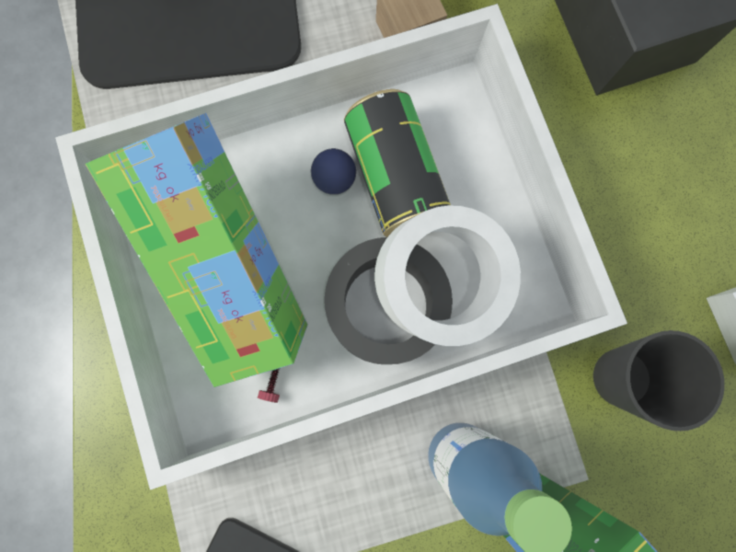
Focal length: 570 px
Euclidean the bolt at pixel (270,389)–the ball at pixel (333,171): 8.0 inches
front-most of the bottle at pixel (498,488), the spot at pixel (565,22): the bottle at pixel (498,488)
depth at the bolt at pixel (270,389): 20.1 inches
the ball at pixel (333,171) depth value: 20.2 inches
distant one of the spot at pixel (16,330), the spot at pixel (619,281): the spot at pixel (16,330)
distance the bottle at pixel (498,488) to the spot at pixel (122,67): 20.1 inches
the spot at pixel (228,311)–the spot at pixel (16,330) distance: 46.3 inches
sensor-to-spot at pixel (122,67) distance: 22.1 inches
